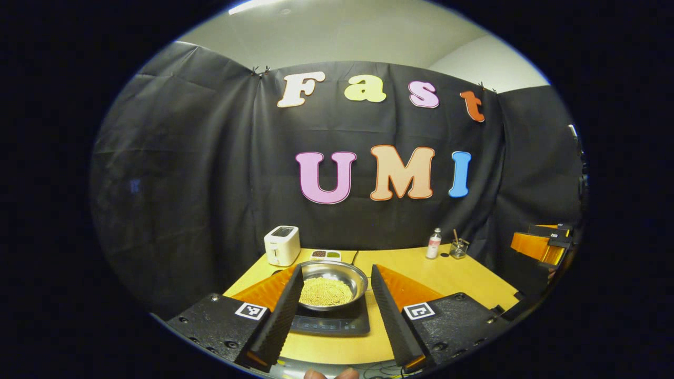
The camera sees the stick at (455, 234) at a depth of 29.3 inches.
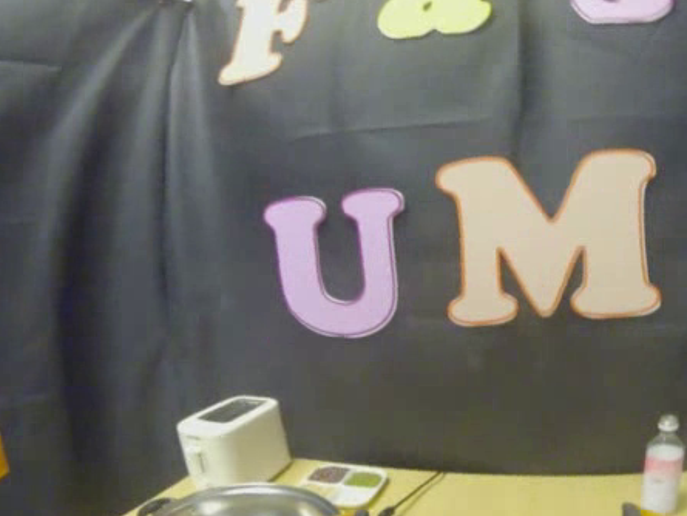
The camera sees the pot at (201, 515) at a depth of 23.8 inches.
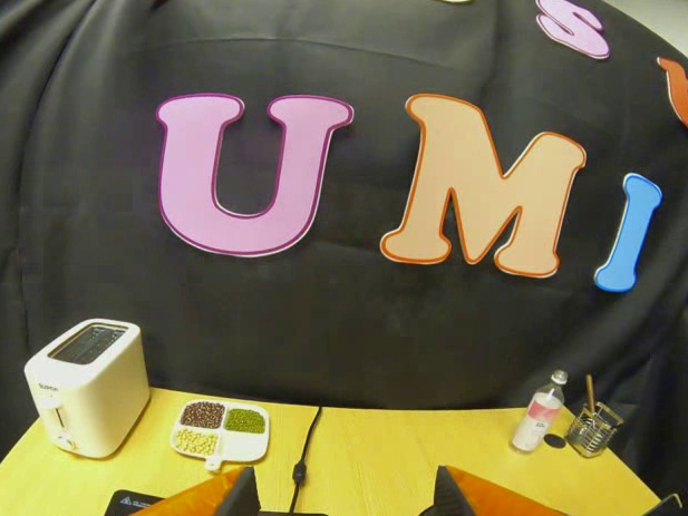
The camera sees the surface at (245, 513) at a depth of 4.0 inches.
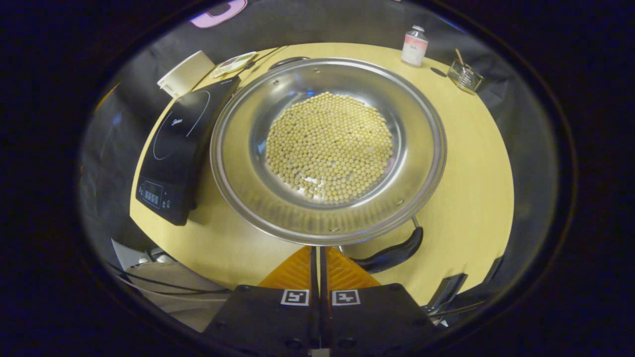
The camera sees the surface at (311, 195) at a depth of 7.9 inches.
